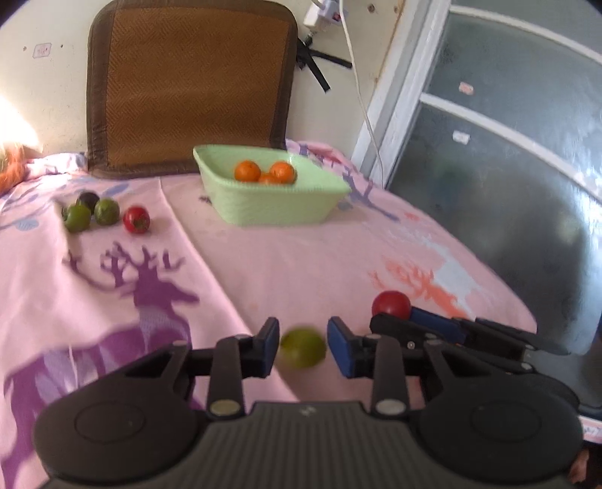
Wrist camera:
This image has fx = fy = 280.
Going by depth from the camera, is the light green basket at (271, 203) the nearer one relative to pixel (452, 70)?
Yes.

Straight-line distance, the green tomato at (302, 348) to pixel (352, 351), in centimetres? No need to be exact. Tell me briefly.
Roughly 4 cm in a straight line.

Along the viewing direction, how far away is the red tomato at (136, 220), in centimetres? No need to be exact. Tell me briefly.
I'd estimate 22 cm.

